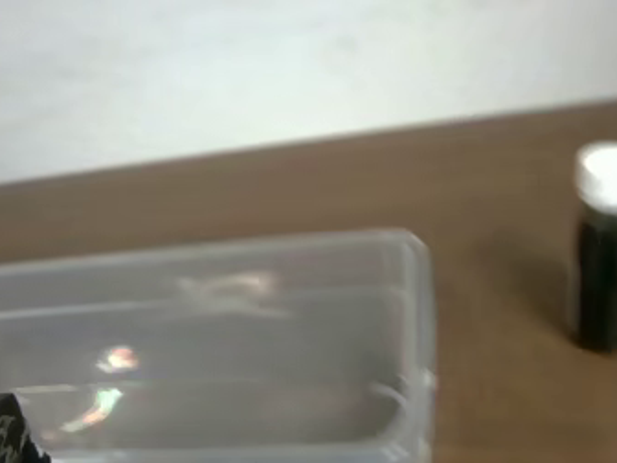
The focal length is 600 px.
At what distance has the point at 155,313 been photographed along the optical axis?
354 mm

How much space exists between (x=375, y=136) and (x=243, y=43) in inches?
6.56

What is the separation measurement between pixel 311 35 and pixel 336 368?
1.184 feet

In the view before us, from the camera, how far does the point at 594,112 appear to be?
564 mm

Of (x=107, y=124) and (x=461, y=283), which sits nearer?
(x=461, y=283)

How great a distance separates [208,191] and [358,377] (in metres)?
0.31

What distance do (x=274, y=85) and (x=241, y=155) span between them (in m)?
0.09

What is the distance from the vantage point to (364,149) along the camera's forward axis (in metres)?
0.60

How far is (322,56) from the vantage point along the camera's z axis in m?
0.60

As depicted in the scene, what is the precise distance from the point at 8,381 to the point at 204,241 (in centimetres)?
18.6

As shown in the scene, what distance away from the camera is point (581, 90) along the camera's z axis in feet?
1.91

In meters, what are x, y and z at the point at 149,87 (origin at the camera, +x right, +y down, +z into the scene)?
(-0.173, -0.157, 0.644)

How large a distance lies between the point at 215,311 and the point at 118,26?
397 millimetres

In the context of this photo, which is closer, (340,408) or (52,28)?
(340,408)

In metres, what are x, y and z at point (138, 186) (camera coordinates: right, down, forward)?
(-0.185, -0.050, 0.650)

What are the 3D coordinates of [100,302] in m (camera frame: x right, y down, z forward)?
(-0.123, 0.042, 0.355)

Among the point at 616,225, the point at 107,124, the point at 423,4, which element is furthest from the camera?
the point at 107,124

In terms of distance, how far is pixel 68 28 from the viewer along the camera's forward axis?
2.027 ft

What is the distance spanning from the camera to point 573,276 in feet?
1.06

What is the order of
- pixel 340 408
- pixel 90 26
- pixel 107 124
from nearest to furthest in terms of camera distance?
1. pixel 340 408
2. pixel 90 26
3. pixel 107 124

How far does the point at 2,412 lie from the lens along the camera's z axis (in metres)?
0.09

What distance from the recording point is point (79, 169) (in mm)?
719

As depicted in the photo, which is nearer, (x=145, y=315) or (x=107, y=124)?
(x=145, y=315)
